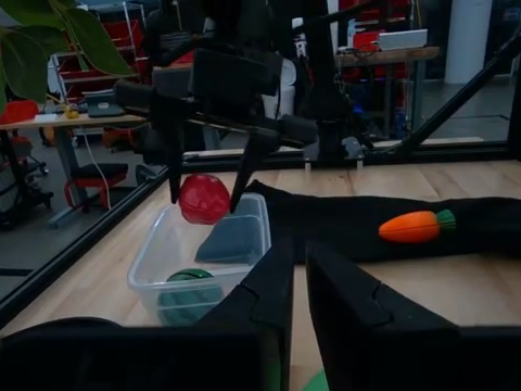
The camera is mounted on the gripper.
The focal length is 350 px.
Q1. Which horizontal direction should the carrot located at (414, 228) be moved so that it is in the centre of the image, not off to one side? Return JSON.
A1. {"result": "left"}

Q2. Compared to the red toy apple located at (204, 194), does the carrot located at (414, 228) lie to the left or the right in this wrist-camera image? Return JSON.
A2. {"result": "right"}

